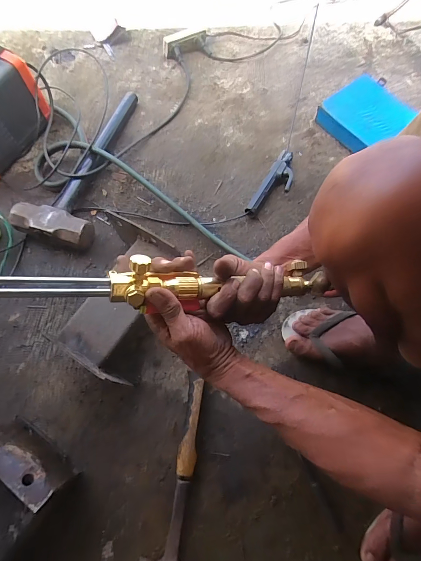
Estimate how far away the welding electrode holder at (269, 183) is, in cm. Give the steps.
Edges: (292, 152), (251, 217)
Physical size ≈ 17.3 cm
Size in pixels = sqrt((292 - 251)^2 + (217 - 152)^2) = 77 px
Focal length ≈ 320 px
Depth = focal length * physical size / size in pixels = 320 * 17.3 / 77 = 71.9 cm
